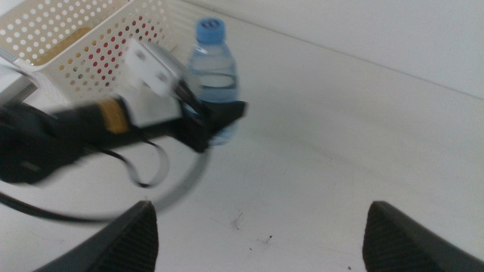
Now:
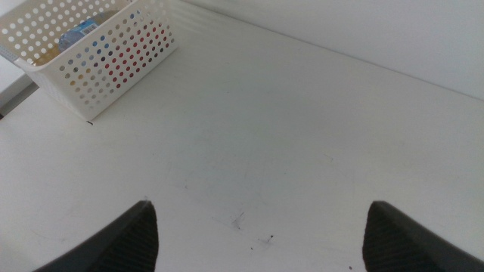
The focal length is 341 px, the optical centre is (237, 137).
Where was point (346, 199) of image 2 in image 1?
[346, 198]
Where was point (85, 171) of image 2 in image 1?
[84, 172]
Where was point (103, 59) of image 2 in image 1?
[102, 58]
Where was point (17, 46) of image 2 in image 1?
[16, 47]
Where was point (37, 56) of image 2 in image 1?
[35, 57]
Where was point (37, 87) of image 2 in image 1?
[35, 88]
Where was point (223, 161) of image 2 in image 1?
[222, 161]
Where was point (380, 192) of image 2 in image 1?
[380, 192]
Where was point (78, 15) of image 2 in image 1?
[75, 15]
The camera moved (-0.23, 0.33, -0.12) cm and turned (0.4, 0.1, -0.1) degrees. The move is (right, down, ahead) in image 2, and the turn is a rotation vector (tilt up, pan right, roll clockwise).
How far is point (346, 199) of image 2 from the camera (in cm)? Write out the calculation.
Match in image 1: (346, 198)
Lens distortion: small
Corrected for the turn = (346, 198) rotated by (-0.4, -0.1, 0.1) degrees = (345, 201)
Parallax in y = 201 - 199 = 2 px, too small to triangulate
Depth by eye ≈ 47.3 cm
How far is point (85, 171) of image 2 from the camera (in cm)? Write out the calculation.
Match in image 1: (84, 172)
Lens distortion: small
Corrected for the turn = (84, 172) rotated by (-0.4, -0.1, 0.1) degrees = (83, 174)
Parallax in y = 174 - 171 = 3 px, too small to triangulate
Depth by eye ≈ 53.8 cm
